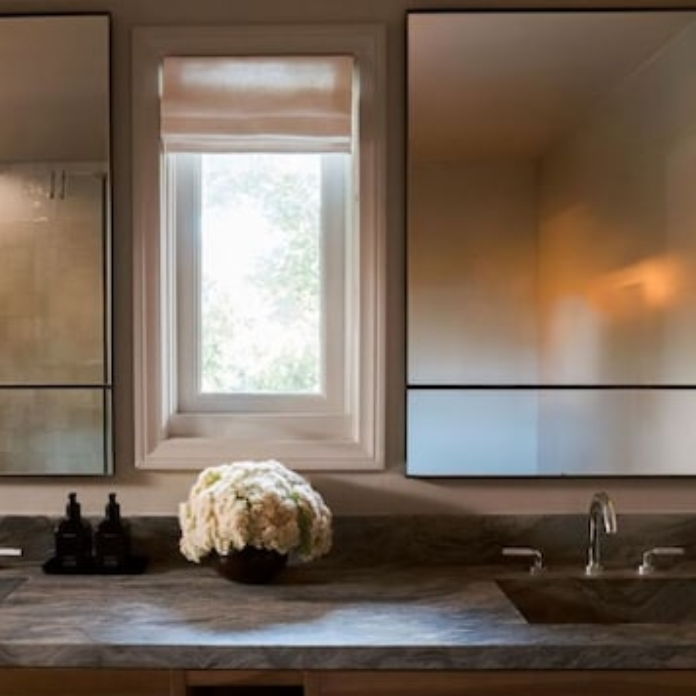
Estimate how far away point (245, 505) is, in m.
1.72
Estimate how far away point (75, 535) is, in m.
1.85
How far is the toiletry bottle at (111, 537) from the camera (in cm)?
185.0
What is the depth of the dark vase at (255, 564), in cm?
172.3
